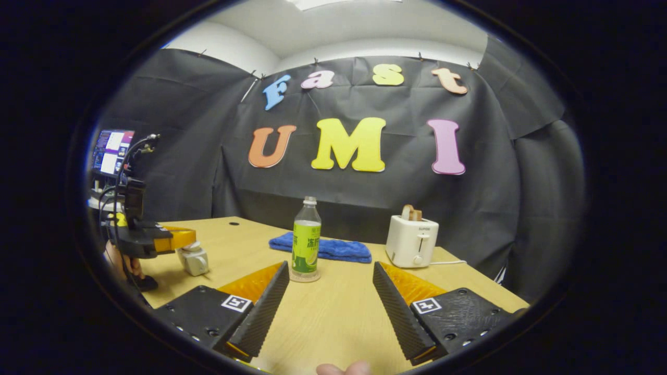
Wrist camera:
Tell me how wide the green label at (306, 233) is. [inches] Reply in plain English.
The estimated width of the green label at (306, 233) is 2.2 in.
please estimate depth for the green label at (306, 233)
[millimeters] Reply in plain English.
In this image, the depth of the green label at (306, 233) is roughly 338 mm.
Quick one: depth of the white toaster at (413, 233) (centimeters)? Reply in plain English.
The white toaster at (413, 233) is at a depth of 42.4 cm.
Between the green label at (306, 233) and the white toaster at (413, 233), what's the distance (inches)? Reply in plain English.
distance from the green label at (306, 233) to the white toaster at (413, 233) is roughly 11.7 in
